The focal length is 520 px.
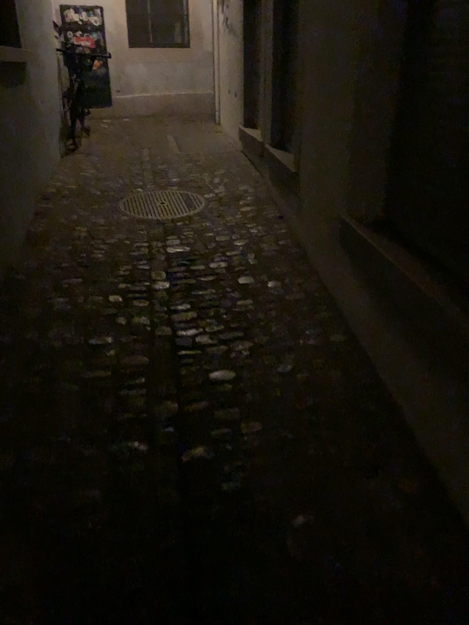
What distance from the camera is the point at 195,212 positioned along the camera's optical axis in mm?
3854

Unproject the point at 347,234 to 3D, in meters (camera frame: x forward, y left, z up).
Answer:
(2.27, -0.50, 0.31)

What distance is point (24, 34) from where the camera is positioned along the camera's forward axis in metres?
3.72

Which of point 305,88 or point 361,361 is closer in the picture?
point 361,361

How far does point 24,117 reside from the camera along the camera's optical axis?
3.66m

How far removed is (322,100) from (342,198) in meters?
0.60

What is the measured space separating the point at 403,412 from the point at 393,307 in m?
0.36

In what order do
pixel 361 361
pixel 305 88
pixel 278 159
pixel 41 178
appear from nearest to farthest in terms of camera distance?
pixel 361 361 → pixel 305 88 → pixel 278 159 → pixel 41 178

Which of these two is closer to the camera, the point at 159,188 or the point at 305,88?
the point at 305,88

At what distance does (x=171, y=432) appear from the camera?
180cm

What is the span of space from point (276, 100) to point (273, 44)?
0.45m

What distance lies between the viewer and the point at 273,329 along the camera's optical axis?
2.37m

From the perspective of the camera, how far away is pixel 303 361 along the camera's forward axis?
2141 millimetres

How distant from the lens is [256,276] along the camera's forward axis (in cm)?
286

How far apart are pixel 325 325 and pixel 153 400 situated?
0.88 meters

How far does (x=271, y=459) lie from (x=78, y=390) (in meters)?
0.80

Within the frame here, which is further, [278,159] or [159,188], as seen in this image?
[159,188]

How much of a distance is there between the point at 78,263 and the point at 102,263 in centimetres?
14

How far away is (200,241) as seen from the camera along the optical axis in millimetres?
3334

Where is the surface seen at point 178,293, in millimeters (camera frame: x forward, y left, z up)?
(2709, 289, 67)

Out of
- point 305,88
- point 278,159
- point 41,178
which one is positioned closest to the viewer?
point 305,88

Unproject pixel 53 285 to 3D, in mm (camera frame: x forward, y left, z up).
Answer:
(2736, 952, 106)

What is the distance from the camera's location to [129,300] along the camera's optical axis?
2.62 m
